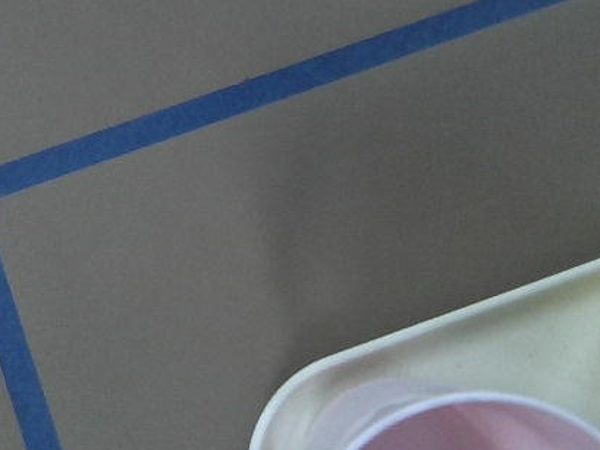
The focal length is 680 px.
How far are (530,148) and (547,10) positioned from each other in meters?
0.05

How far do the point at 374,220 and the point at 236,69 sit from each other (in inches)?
2.64

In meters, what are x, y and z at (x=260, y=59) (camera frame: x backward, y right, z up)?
(-0.223, -0.013, 0.055)

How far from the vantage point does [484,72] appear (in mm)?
229

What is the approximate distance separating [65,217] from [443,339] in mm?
126

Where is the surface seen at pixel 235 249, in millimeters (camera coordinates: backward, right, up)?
(-218, -21, -8)

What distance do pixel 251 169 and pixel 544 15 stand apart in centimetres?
11.2

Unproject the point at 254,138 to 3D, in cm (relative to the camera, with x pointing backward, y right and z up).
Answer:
(-22.1, -1.5, 2.8)

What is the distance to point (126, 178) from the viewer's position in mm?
217

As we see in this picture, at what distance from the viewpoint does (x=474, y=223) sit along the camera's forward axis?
0.23m

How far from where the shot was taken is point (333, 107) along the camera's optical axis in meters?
0.22

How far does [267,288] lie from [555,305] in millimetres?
92

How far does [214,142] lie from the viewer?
0.22 m

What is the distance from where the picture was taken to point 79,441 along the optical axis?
0.692ft

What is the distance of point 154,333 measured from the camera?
0.21 metres

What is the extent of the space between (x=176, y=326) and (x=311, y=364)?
0.04 m

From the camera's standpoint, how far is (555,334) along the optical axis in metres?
0.22

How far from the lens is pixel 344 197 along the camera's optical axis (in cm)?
22.2
